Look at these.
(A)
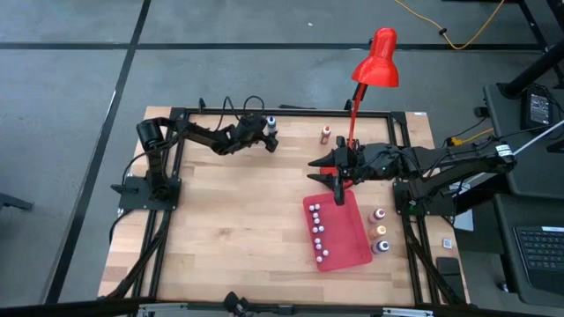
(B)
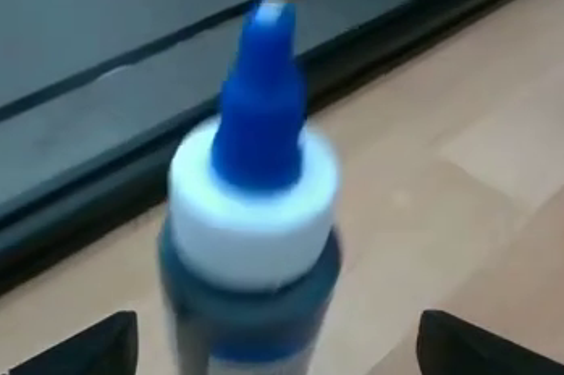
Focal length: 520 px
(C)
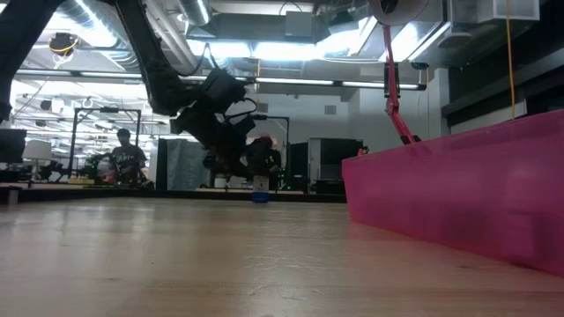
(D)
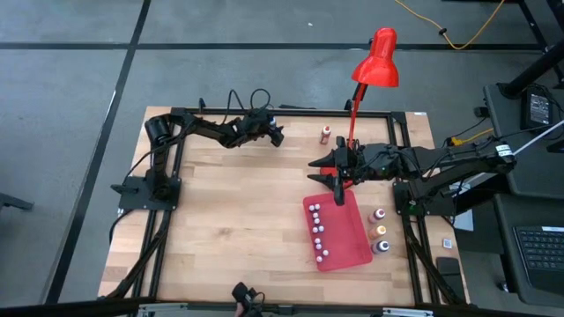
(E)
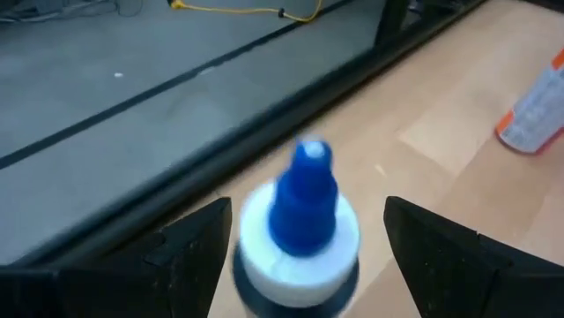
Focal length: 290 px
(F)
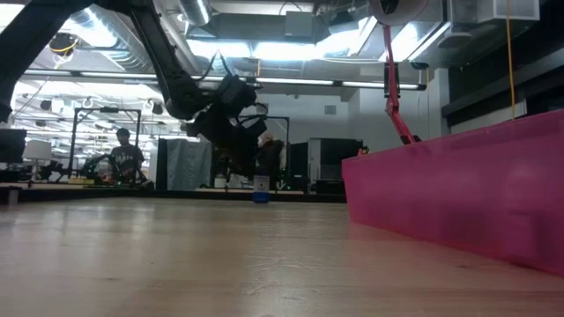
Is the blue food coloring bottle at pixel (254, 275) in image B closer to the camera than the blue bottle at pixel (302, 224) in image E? Nope.
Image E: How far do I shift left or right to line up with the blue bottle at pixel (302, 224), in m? left: 0.007
